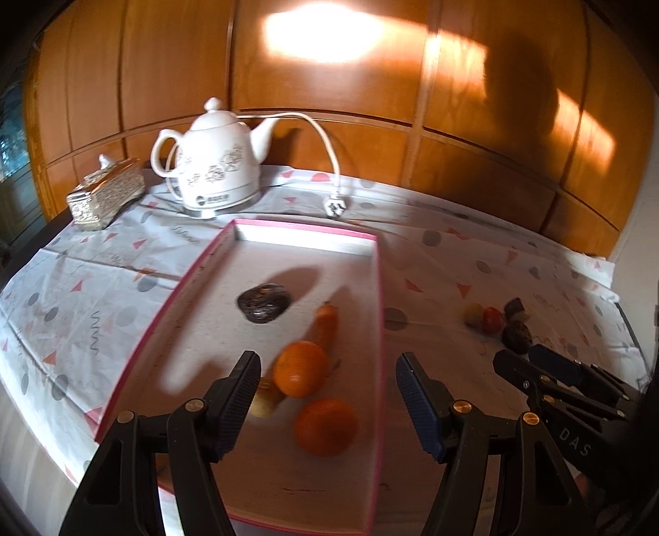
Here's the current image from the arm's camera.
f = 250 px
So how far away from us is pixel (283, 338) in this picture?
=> 0.214 m
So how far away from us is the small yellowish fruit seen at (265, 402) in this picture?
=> 0.151 m
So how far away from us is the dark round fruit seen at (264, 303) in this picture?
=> 0.205 m
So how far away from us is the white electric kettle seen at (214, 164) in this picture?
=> 0.324 m
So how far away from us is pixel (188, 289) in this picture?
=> 0.226 m
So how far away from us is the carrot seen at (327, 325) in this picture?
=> 0.212 m
